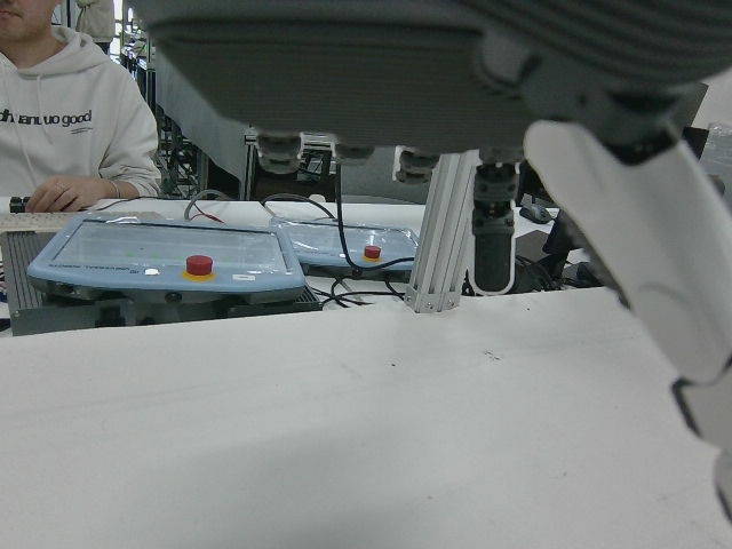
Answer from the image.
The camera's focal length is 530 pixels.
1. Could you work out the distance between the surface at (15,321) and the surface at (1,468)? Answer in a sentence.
A straight line from the surface at (15,321) to the surface at (1,468) would be 9.7in long.
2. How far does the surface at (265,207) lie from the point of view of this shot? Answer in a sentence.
Relative to the camera, the surface at (265,207) sits at a depth of 47.4in.
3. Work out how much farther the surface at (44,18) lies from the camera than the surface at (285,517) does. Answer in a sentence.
Taking the surface at (285,517) as the reference, the surface at (44,18) is farther away by 31.6in.
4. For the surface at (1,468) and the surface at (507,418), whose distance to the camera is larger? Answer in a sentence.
Of the surface at (1,468) and the surface at (507,418), the one farther from the camera is the surface at (507,418).
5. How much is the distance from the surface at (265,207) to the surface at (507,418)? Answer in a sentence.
The estimated distance from the surface at (507,418) to the surface at (265,207) is 33.8in.
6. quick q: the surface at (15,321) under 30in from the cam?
yes
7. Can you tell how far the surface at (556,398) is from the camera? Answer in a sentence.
The camera is separated from the surface at (556,398) by 20.3in.
